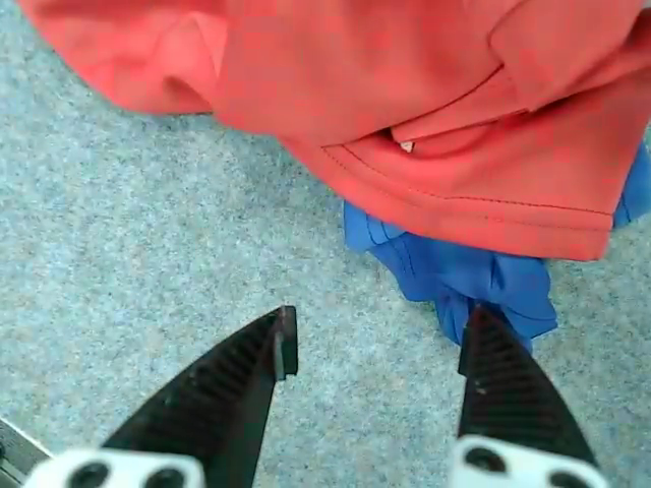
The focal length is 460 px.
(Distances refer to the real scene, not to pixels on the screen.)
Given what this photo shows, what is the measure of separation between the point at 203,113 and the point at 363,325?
12.3 centimetres

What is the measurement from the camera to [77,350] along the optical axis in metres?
0.232

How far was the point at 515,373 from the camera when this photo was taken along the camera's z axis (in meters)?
0.099

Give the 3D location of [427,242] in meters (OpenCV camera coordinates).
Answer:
(0.045, 0.001, 0.183)

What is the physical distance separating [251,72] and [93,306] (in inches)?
5.92

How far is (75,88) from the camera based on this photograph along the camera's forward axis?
0.207 meters

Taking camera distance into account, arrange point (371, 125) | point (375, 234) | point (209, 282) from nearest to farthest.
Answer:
point (371, 125), point (375, 234), point (209, 282)

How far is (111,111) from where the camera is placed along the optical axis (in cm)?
20.9

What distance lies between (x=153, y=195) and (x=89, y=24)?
7.5cm

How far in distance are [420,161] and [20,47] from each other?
18.3 cm

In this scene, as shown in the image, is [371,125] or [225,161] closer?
[371,125]

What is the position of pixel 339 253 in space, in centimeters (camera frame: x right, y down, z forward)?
(1.1, 0.7, 21.7)

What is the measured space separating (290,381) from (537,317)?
118mm

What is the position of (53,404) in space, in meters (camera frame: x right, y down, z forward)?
(-0.134, 0.085, 0.238)

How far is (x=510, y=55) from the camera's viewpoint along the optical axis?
0.402 feet

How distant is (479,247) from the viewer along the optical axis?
162 mm

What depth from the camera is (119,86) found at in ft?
0.642

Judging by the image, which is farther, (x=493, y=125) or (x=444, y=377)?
(x=444, y=377)

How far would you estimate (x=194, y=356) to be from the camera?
230 millimetres

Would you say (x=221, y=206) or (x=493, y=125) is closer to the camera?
(x=493, y=125)

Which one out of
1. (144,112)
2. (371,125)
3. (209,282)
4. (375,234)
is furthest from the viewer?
(209,282)

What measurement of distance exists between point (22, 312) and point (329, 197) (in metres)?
0.161

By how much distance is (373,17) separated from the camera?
0.403 ft
